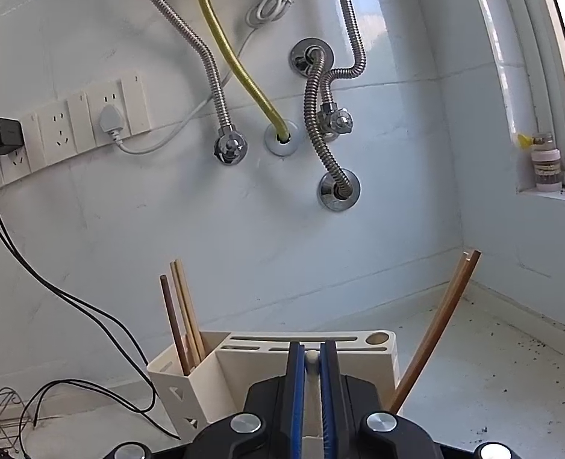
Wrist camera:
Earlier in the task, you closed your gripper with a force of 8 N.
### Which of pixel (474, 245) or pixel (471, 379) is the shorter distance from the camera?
Should be pixel (471, 379).

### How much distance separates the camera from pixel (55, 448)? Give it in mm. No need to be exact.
It's roughly 430 millimetres from the lens.

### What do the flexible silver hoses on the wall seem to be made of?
They seem to be made of metal, with a ribbed, shiny surface.

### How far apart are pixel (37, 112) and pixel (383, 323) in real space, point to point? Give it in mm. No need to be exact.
The distance is about 657 millimetres.

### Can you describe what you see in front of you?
Your dark gripper is in front of a cream-coloured holder with thin sticks in it, on a white surface by a pale wall with hoses, a yellow pipe and power sockets.

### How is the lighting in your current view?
Fairly even, with a bright reflection on the wall

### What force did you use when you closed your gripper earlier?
8 N

